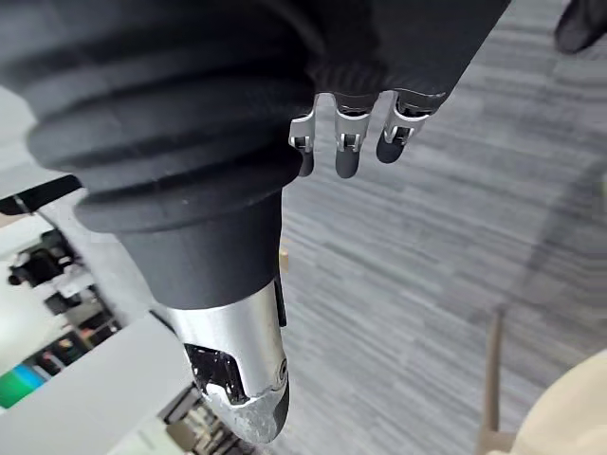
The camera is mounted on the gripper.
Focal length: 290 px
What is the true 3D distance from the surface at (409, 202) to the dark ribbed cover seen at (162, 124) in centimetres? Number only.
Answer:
76
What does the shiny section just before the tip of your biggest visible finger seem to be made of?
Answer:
It seems to be made of silvery metal.
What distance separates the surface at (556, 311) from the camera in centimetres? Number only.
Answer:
64
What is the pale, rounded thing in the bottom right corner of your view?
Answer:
It looks like part of a cream-coloured piece of furniture, perhaps a chair or stool seat.
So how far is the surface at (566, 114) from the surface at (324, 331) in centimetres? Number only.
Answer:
105
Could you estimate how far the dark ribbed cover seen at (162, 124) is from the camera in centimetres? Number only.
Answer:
5
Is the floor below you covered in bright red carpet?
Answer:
No, the floor is grey with a wood-like grain.
